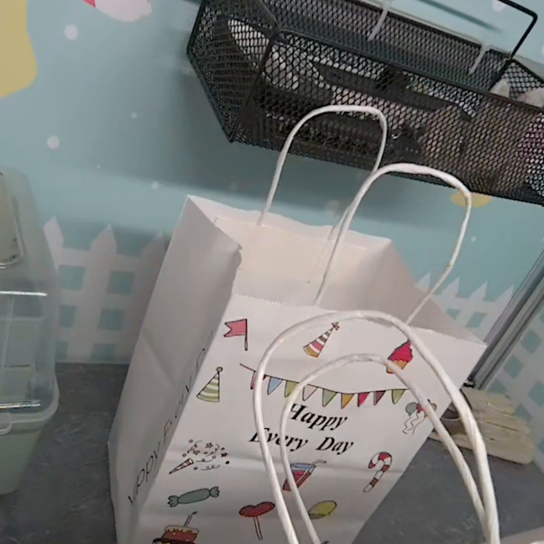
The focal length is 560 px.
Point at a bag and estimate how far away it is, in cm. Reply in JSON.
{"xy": [185, 449], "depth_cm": 40.3}
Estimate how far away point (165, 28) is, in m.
0.522
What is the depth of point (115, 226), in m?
0.617
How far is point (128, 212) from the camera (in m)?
0.613
